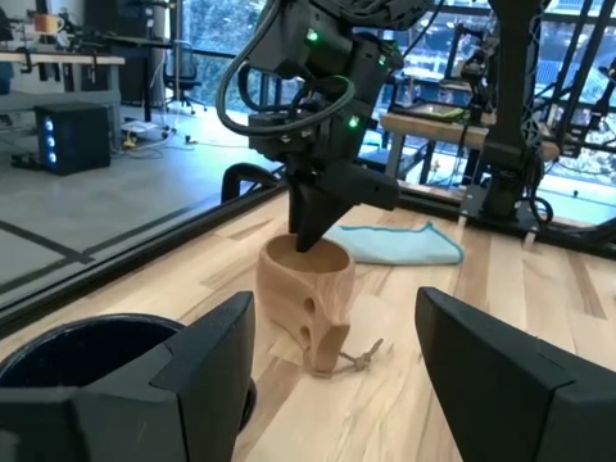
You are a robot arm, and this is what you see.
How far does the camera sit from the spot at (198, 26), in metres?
4.541
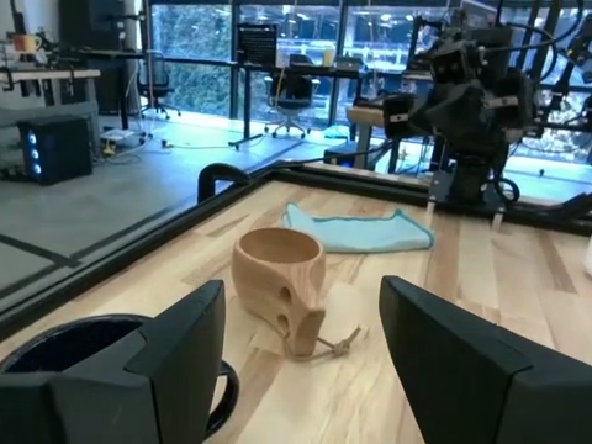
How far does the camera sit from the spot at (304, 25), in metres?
3.902
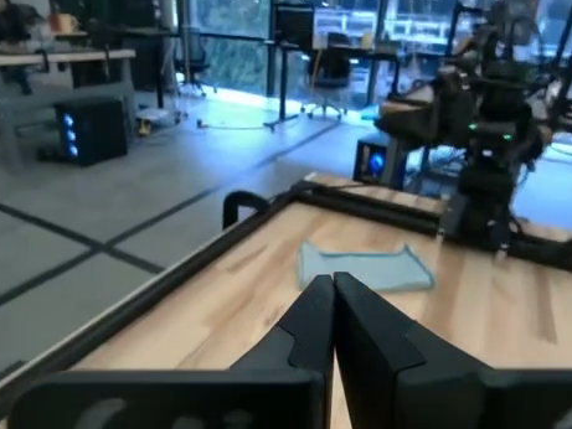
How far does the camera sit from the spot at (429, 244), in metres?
0.737
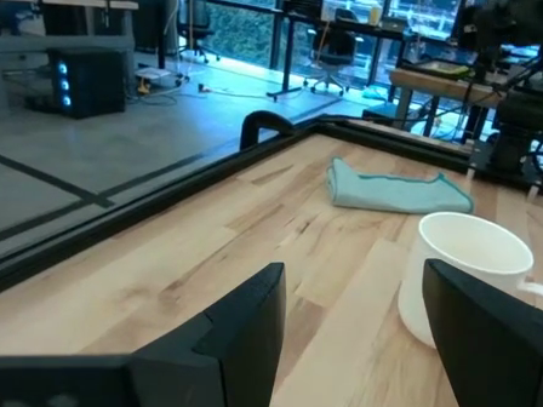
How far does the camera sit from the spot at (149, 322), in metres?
0.310
